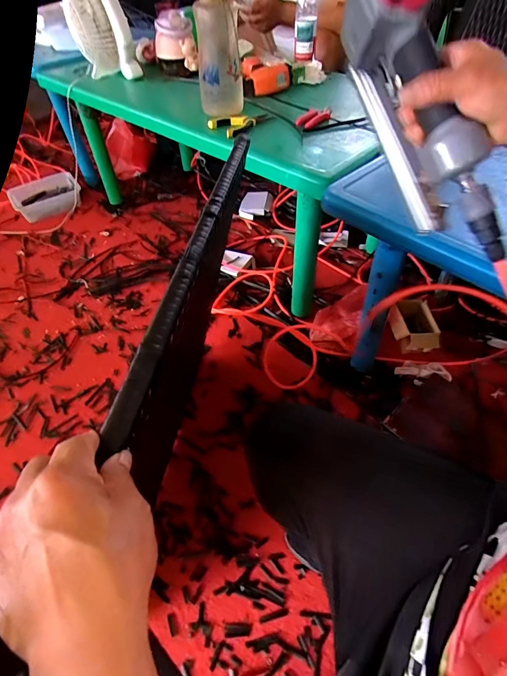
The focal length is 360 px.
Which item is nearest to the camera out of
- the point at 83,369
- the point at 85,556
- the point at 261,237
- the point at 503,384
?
the point at 85,556

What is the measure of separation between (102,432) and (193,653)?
0.610 m

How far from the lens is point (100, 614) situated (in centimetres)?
14.9

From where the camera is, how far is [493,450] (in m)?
0.826

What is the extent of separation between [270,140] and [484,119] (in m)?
0.587

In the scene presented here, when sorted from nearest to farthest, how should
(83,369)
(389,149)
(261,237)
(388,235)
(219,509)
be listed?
(389,149) → (388,235) → (219,509) → (83,369) → (261,237)

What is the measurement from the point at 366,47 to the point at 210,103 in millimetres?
690

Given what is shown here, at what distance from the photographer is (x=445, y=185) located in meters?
0.354

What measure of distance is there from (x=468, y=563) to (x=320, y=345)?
0.740 metres

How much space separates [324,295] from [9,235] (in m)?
1.361

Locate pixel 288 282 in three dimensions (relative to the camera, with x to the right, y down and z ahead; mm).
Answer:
(123, -195, 1274)

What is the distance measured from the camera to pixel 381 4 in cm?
29.5

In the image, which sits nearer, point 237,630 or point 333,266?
point 237,630

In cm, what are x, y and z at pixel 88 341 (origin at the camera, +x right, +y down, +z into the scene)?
(-51.1, 1.2, 112.8)

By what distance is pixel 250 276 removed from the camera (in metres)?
1.227

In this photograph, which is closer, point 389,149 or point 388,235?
point 389,149

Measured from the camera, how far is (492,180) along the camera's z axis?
0.662 meters

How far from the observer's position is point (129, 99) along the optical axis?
1.189 metres

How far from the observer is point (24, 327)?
1.171 m

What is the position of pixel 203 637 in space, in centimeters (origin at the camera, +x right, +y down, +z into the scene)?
(-8.8, 52.7, 64.2)

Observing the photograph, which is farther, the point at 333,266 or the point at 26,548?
the point at 333,266

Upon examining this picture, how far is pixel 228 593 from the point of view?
68.0cm

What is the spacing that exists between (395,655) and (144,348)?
11.89 inches
